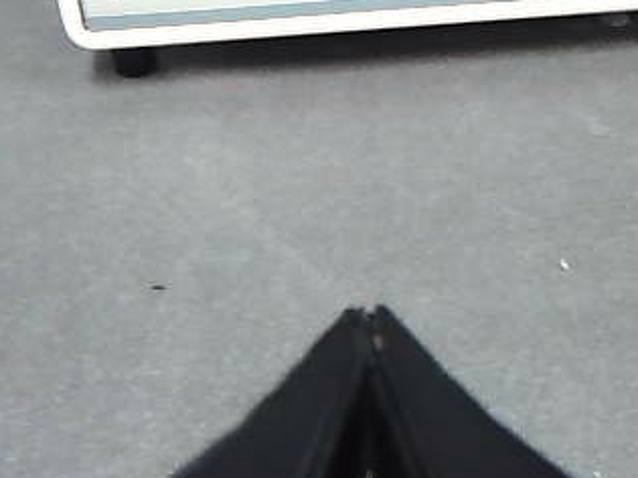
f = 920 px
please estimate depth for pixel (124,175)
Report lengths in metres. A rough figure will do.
0.35 m.
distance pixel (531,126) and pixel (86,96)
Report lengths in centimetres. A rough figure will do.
19 cm.
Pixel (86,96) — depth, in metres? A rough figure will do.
0.40 m.
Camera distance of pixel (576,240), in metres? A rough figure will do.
0.31 m.
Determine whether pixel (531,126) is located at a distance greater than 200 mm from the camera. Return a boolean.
True
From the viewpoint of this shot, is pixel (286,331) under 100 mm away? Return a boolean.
False
